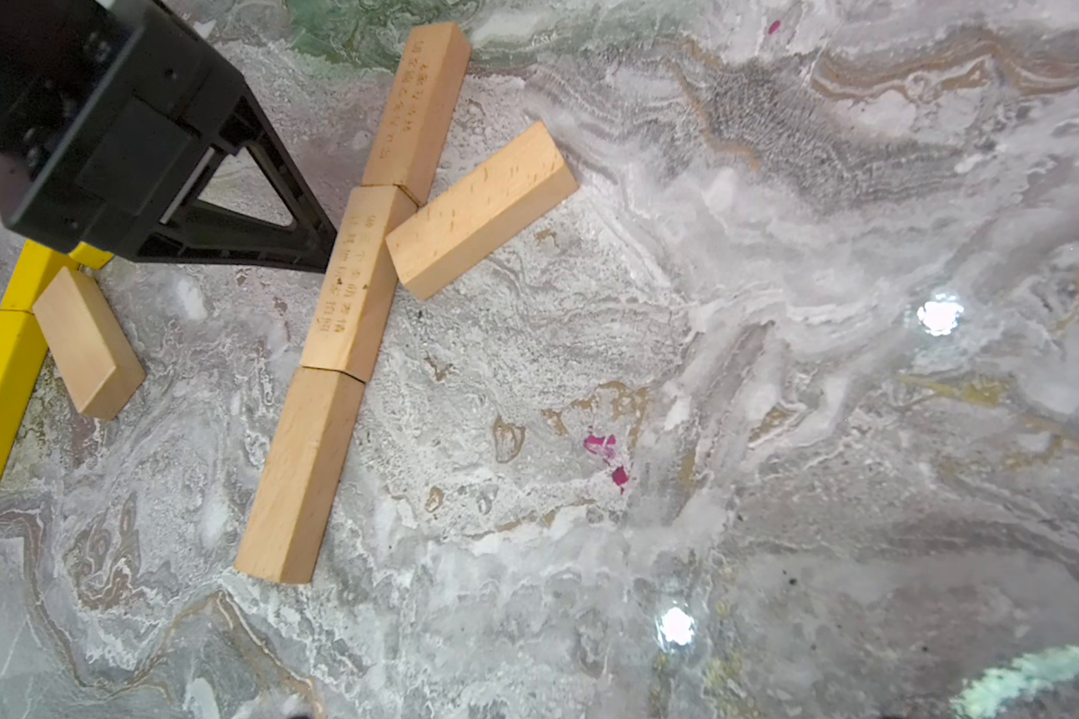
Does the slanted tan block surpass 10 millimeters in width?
Yes.
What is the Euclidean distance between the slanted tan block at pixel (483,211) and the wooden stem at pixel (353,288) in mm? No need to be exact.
60
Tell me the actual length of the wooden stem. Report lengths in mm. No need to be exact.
74
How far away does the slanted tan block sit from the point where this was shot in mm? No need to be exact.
210
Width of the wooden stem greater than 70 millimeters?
No.
